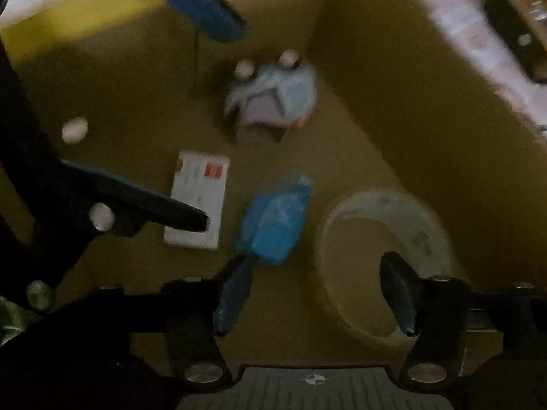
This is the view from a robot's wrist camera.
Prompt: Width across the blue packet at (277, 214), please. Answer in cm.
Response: Just about 3cm.

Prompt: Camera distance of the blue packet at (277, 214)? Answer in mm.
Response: Maybe 205mm.

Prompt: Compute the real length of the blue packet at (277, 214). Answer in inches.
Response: around 2in

